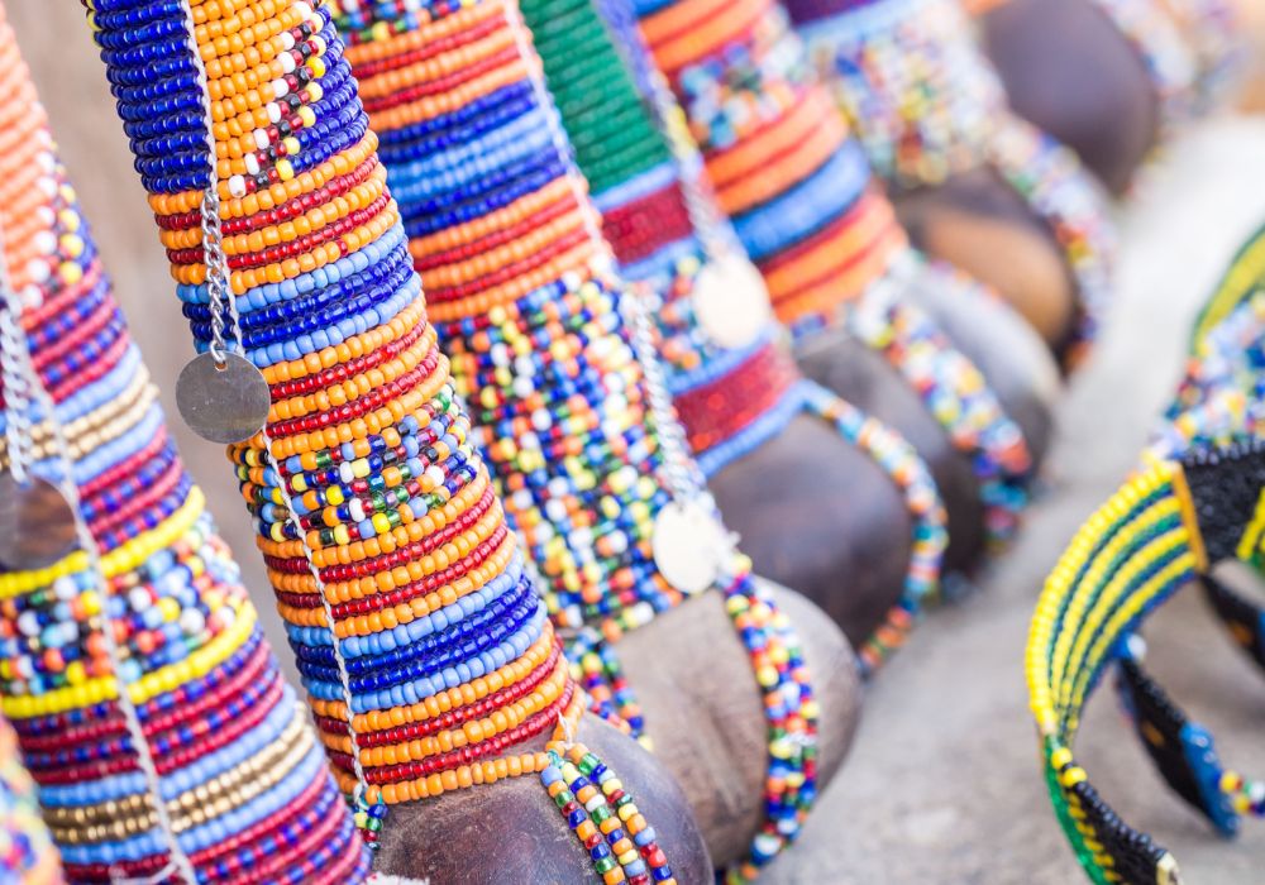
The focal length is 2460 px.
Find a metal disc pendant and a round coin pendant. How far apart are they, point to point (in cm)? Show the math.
Metal disc pendant: at (223, 398), depth ~ 43.3 cm
Round coin pendant: at (688, 546), depth ~ 52.1 cm
Offset in the image plane ~ 8.9 cm
Depth offset = 52.1 - 43.3 = 8.8 cm
Straight-line distance = sqrt(offset in the image plane**2 + depth offset**2) = sqrt(8.9**2 + 8.8**2) = 12.5 cm
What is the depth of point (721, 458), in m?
0.57
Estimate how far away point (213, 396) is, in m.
0.43
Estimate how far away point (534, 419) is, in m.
0.51
